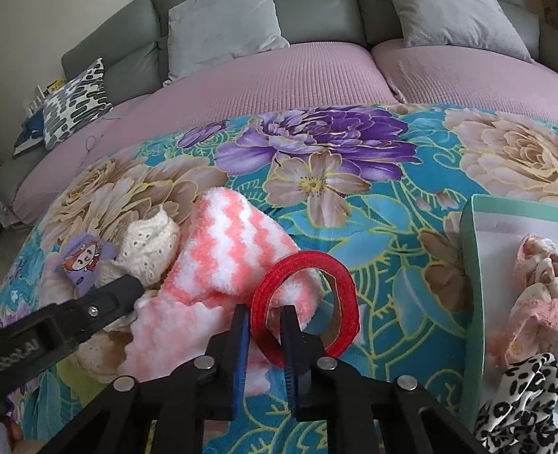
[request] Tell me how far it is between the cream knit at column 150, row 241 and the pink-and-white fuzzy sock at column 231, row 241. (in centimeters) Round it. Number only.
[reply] 5
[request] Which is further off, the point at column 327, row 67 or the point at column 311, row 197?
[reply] point at column 327, row 67
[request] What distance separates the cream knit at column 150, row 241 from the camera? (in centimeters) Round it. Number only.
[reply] 13
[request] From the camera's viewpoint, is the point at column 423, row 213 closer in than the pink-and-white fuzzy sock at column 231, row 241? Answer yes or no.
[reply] No.
